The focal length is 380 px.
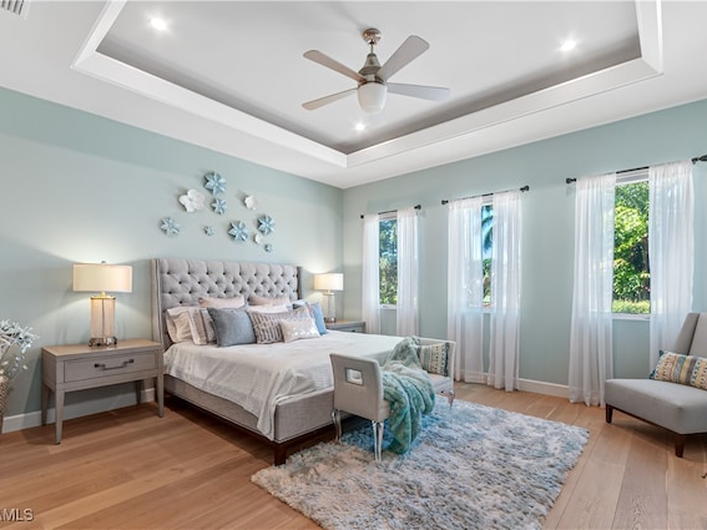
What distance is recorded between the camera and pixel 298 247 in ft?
18.1

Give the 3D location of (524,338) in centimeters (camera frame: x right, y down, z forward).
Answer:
(194, 83, 437)

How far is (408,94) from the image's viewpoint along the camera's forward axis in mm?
2891

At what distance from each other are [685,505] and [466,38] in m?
3.24

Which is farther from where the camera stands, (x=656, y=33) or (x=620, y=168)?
(x=620, y=168)

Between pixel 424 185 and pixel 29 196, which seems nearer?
pixel 29 196

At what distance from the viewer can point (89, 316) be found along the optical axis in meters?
3.51

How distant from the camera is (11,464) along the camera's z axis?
251 cm

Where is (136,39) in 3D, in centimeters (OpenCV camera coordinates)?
(-164, -170, 284)

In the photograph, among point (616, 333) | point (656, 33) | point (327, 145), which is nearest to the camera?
point (656, 33)

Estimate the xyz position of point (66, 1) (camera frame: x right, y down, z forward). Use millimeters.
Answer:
(-1672, -1533, 2191)

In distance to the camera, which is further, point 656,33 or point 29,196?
point 29,196

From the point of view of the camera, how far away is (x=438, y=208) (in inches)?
203

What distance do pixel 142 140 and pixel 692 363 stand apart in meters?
5.31

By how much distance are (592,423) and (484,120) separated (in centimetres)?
296

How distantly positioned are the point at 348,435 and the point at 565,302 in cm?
272

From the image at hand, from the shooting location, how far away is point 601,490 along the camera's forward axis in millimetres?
2265

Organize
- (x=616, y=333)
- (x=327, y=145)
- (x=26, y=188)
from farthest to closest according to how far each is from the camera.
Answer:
(x=327, y=145) → (x=616, y=333) → (x=26, y=188)

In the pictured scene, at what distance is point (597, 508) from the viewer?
2.09 meters

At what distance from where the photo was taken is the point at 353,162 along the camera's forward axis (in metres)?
5.09

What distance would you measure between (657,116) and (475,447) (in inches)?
135

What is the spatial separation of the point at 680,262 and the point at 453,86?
2.55 meters

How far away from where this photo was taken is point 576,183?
4.04 metres
